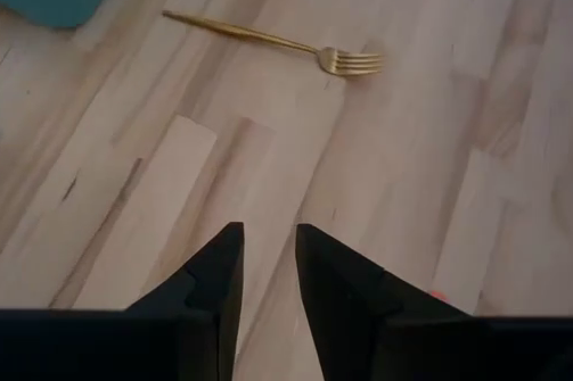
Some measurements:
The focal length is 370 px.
The remaining forward travel before the fingers are even with the gold fork at 273,40 is 29 cm.
In the end effector frame, the vertical misalignment between the approach axis and the gold fork at 273,40 is 6 cm up.
